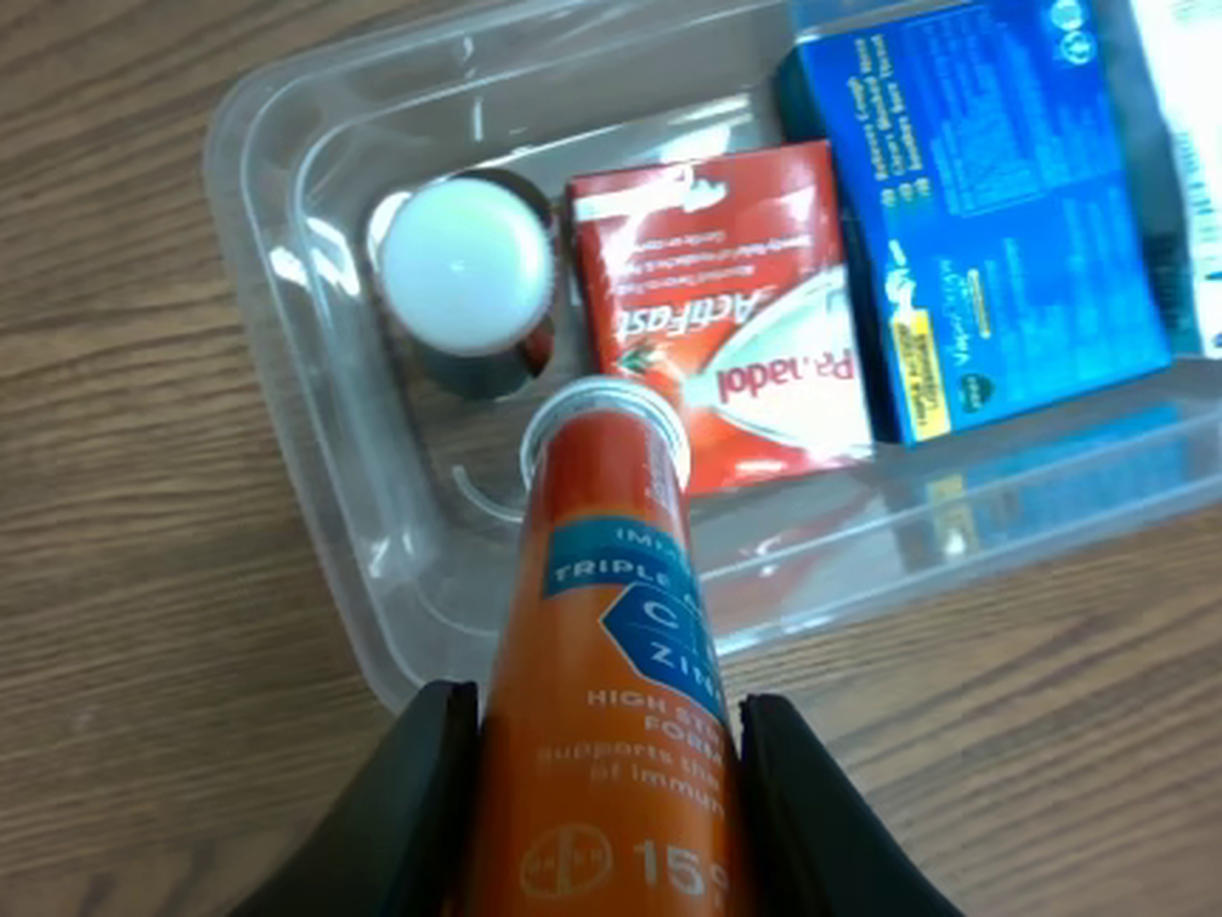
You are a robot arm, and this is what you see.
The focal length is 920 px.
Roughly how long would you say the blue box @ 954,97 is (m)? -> 0.109 m
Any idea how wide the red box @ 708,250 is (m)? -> 0.069 m
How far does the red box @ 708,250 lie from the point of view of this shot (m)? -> 0.240 m
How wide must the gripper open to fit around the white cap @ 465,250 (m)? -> 0.028 m
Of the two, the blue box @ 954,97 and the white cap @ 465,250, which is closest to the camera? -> The white cap
